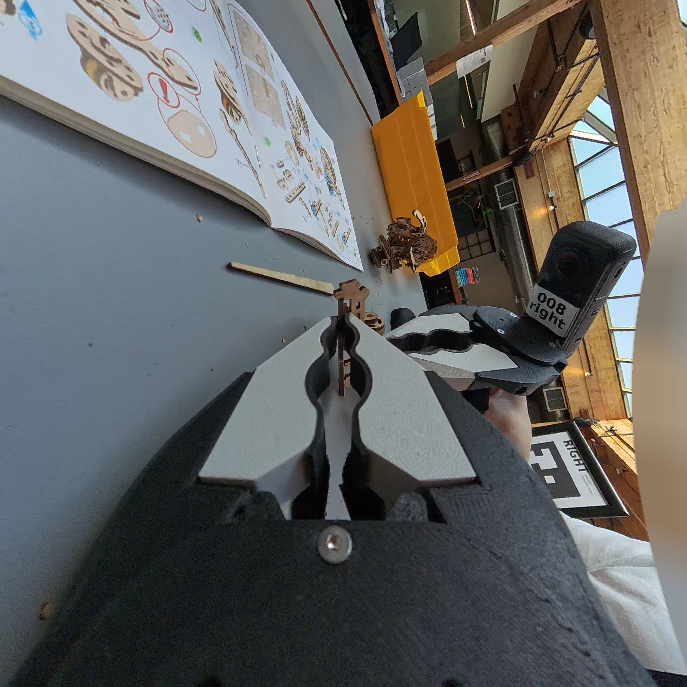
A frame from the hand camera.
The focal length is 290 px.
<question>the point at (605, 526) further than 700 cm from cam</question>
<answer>no</answer>
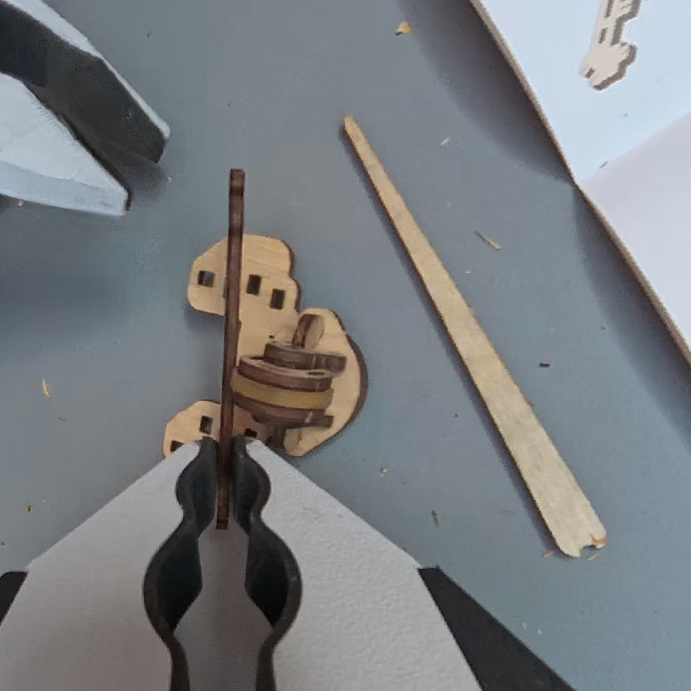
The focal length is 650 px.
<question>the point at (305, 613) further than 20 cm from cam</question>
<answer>no</answer>
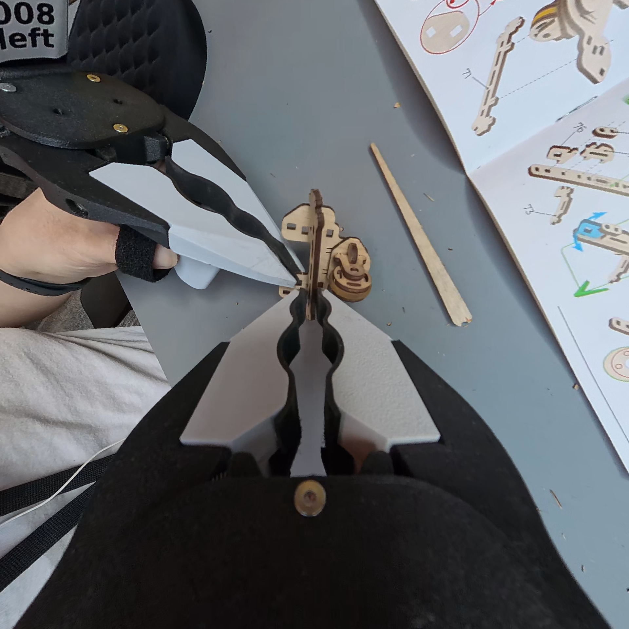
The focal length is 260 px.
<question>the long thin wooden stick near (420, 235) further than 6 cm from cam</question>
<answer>yes</answer>
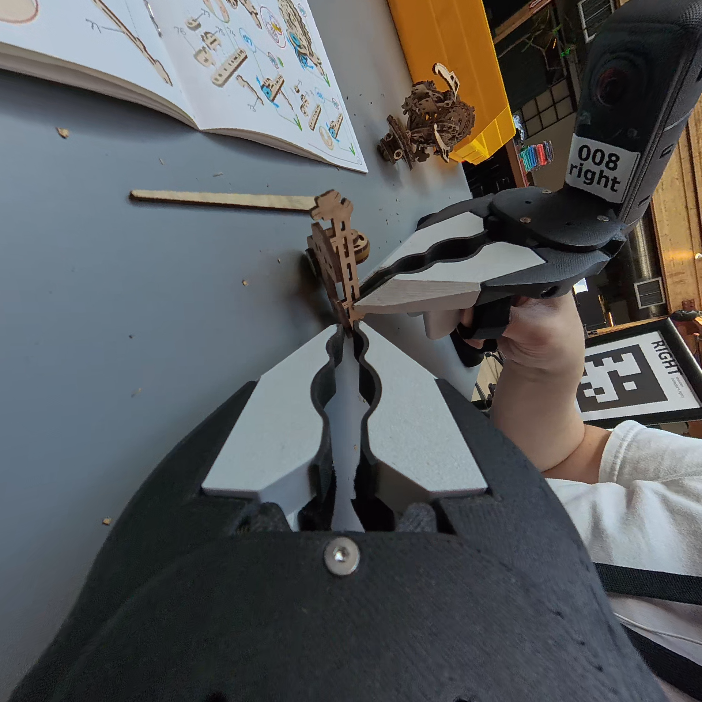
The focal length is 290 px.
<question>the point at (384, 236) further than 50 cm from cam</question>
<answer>no</answer>
